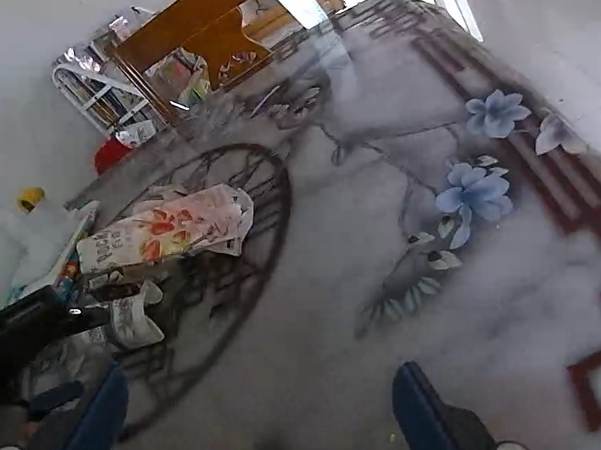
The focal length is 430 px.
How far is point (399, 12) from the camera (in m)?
0.533
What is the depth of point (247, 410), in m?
0.270
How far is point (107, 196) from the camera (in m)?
0.781
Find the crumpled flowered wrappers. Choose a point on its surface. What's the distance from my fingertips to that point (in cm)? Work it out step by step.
Where the fingertips would meet: pixel (263, 374), depth ≈ 12.9 cm
Crumpled flowered wrappers: pixel (173, 224), depth ≈ 38.4 cm
Forward = object depth - fingertip depth = 38.4 - 12.9 = 25.5 cm
Right of the fingertips ≈ -8.0 cm
Down from the fingertips ≈ -6.6 cm
Straight-line distance = sqrt(forward^2 + right^2 + down^2) = sqrt(25.5^2 + (-8.0)^2 + (-6.6)^2) = 27.5 cm
